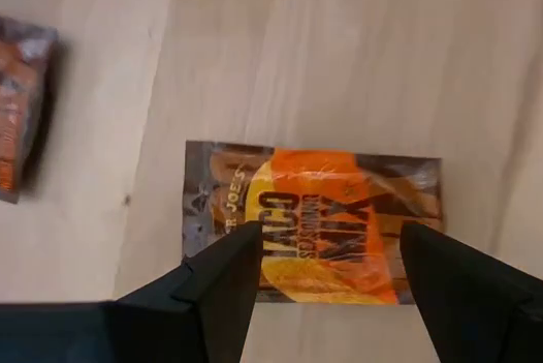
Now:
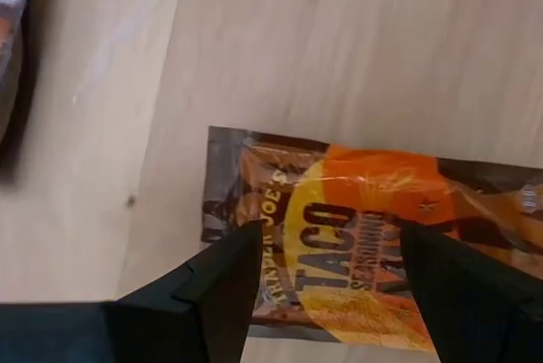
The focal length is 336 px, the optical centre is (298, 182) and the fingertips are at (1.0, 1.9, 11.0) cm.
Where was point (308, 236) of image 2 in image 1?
[263, 217]
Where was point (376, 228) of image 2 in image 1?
[313, 207]
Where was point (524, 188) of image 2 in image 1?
[418, 172]
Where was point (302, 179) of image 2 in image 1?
[257, 174]
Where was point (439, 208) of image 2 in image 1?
[357, 190]
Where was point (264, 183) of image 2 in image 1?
[229, 179]
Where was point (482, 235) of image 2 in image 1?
[390, 207]
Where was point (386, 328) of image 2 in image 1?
[328, 287]
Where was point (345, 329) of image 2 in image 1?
[297, 290]
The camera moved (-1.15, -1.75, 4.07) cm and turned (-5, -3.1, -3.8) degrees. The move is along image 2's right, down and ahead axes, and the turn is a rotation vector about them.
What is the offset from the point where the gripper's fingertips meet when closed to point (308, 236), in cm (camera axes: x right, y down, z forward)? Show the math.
Same point in image 1: (263, 217)
Lens distortion: small
With the camera's turn undone = (263, 217) rotated by (5, 3.1, 3.8) degrees = (280, 186)
Shift in y = 186 - 236 = -50 px
Pixels from centre = 186 - 182 = 4 px
Depth = (focal length · move down - pixels from centre · move ahead) / shift = (336 · (-1.75) - 4 · 4.07) / (-50) = (-588 - 16.28) / (-50) = -604.28 / (-50) = 12.1 cm
Right of the camera = (x - centre x) · depth / focal length = (308 - 298) · 12.1 / 336 = 0.4 cm
Down from the camera = (y - centre y) · depth / focal length = (236 - 182) · 12.1 / 336 = 1.9 cm
From the fingertips = (right, down, depth) - fingertips = (0.4, 1.9, 12.1) - (1.0, 1.9, 11.0) = (-0.6, 0.0, 1.1) cm
Between the fingers? maybe
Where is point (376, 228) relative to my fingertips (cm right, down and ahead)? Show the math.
Same point in image 1: (313, 207)
Lens distortion: small
With the camera's turn undone = (313, 207) rotated by (5, 3.1, 3.8) degrees = (330, 179)
Shift in y = 179 - 228 = -49 px
Pixels from centre = 179 - 182 = -3 px
Depth = (focal length · move down - pixels from centre · move ahead) / shift = (336 · (-1.75) - (-3) · 4.07) / (-49) = (-588 - (-12.21)) / (-49) = -575.79 / (-49) = 11.8 cm
Right of the camera = (x - centre x) · depth / focal length = (376 - 298) · 11.8 / 336 = 2.7 cm
Down from the camera = (y - centre y) · depth / focal length = (228 - 182) · 11.8 / 336 = 1.6 cm
From the fingertips = (right, down, depth) - fingertips = (2.7, 1.6, 11.8) - (1.0, 1.9, 11.0) = (1.7, -0.3, 0.8) cm
Between the fingers? maybe
